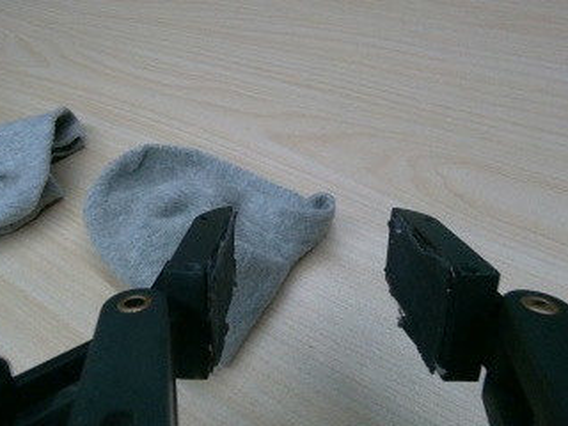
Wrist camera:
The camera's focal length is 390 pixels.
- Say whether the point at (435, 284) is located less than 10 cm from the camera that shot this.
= Yep
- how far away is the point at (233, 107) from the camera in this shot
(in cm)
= 23.7
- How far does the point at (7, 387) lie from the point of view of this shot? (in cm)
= 5.5
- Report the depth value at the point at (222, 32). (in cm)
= 30.1
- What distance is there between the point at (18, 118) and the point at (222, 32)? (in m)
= 0.158
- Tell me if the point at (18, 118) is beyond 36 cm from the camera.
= Nope
